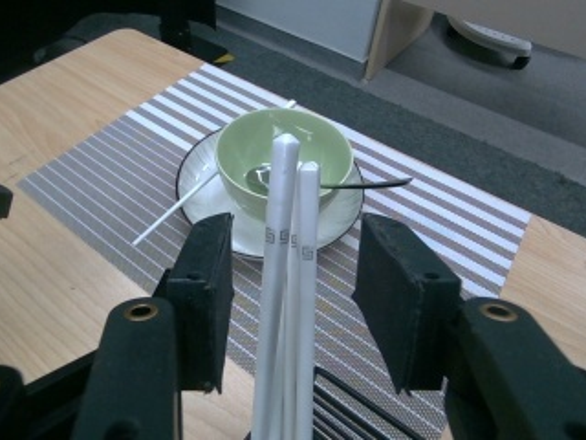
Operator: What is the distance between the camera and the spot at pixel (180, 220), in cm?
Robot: 38.6 centimeters
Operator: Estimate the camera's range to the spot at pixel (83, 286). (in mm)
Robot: 333 millimeters
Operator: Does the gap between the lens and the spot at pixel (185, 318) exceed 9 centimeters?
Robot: no
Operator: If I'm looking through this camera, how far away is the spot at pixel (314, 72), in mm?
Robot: 1610 millimeters
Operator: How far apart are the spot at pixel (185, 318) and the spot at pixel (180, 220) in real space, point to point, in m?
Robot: 0.328 meters
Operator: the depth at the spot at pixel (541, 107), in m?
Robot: 1.564 meters
